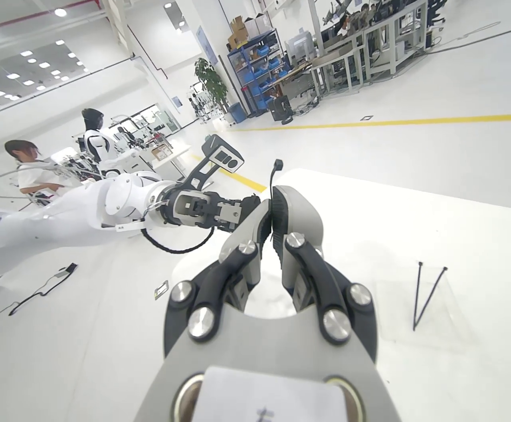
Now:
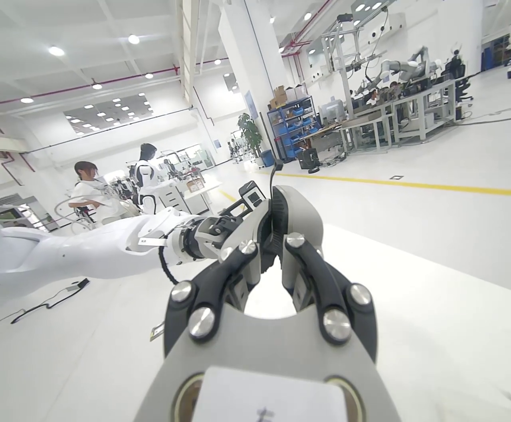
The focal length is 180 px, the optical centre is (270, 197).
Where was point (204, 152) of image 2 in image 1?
[164, 114]
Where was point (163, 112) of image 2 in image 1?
[99, 67]
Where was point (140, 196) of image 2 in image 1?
[102, 171]
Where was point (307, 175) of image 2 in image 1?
[281, 126]
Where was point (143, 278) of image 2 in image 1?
[133, 252]
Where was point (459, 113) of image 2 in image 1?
[429, 39]
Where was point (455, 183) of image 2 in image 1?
[419, 116]
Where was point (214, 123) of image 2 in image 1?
[167, 75]
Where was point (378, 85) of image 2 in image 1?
[348, 9]
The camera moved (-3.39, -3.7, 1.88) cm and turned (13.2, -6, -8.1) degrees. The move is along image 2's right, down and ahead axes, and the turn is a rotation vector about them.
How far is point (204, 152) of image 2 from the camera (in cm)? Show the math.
Same point in image 1: (164, 114)
Lens distortion: small
Without the rotation = (164, 114) rotated by (-13.2, 6, 8.1) degrees = (203, 152)
Parallax in x = 203 − 204 = -1 px, too small to triangulate
Depth by eye ≈ 670.5 cm
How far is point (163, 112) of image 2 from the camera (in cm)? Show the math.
Same point in image 1: (99, 67)
Lens distortion: small
Without the rotation = (99, 67) rotated by (-13.2, 6, 8.1) degrees = (163, 112)
Parallax in x = 163 − 163 = 0 px, too small to triangulate
Depth by eye ≈ 633.4 cm
